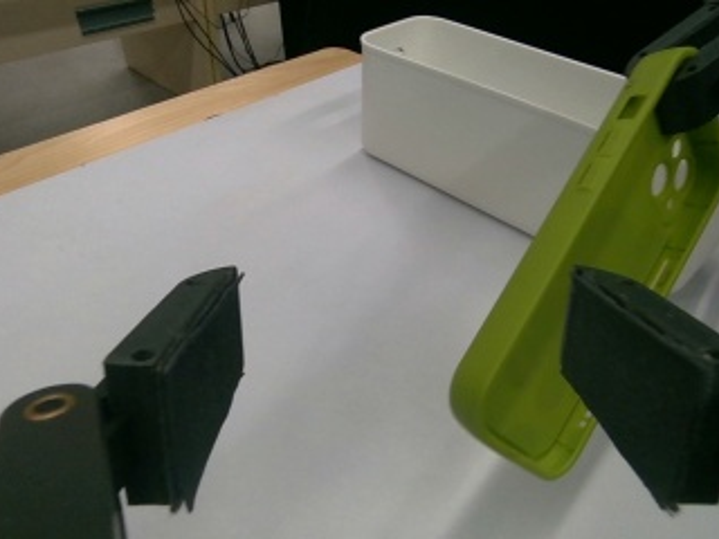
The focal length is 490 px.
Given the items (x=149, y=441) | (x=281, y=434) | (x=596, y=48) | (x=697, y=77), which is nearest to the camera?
(x=149, y=441)

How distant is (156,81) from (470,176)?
5.870ft

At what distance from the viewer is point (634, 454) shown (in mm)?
78

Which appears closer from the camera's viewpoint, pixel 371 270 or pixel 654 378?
pixel 654 378

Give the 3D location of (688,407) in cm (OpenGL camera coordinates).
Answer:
(4.5, -1.9, -6.6)

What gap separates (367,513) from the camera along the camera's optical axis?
0.208m

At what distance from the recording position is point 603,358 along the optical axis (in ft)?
0.278

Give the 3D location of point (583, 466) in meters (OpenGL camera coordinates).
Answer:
(0.106, -0.093, -0.231)

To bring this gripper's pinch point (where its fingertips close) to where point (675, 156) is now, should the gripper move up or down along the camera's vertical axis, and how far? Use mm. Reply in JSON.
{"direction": "up", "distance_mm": 53}

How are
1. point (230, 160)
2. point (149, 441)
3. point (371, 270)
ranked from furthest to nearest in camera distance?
point (230, 160), point (371, 270), point (149, 441)

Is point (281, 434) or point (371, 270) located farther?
point (371, 270)

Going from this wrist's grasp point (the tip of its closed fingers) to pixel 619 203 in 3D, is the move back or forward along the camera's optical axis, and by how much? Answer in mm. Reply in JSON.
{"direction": "forward", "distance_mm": 65}

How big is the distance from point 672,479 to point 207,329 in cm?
7.4

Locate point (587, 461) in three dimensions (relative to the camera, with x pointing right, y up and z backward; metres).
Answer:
(0.109, -0.092, -0.233)

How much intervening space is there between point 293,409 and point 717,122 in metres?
0.223

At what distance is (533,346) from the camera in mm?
163

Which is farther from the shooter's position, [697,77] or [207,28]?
[207,28]

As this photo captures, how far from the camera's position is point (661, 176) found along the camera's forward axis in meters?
0.206

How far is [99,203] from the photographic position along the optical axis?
1.128 ft

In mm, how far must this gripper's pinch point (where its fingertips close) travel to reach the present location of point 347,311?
178

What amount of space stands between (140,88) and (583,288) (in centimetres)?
198.8

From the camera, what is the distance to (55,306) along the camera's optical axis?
0.274m

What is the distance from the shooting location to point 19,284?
28.4cm

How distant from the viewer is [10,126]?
1501mm

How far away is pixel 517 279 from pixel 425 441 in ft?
0.369

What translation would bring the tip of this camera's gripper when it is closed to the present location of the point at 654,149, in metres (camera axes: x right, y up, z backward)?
(0.104, 0.052, -0.073)

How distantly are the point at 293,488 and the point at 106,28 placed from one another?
4.780 ft
